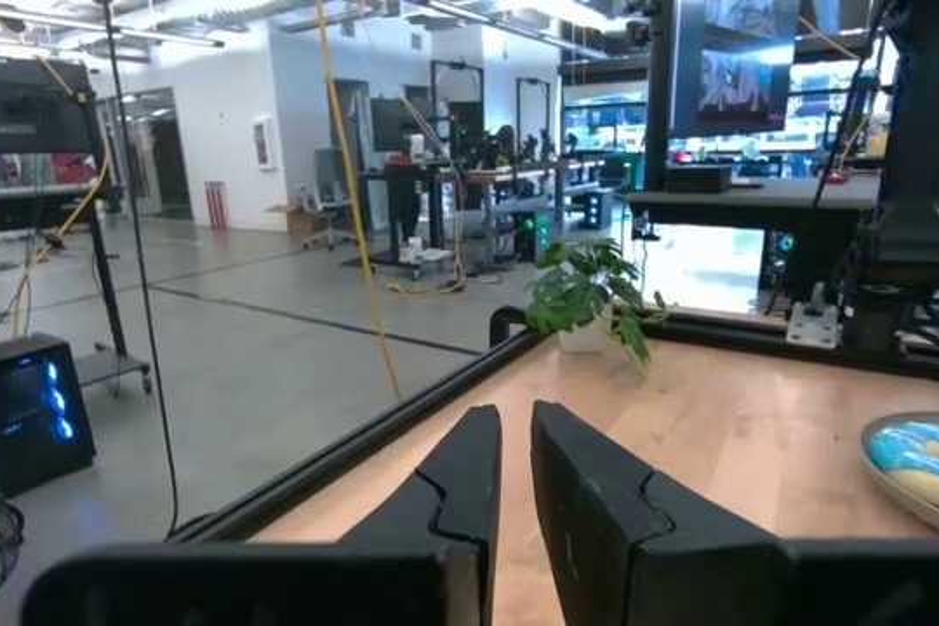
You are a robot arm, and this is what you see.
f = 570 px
In gripper coordinates, the offset from the fingertips to the small blue donut is 12.7 in right, 6.6 in down and 9.3 in forward.
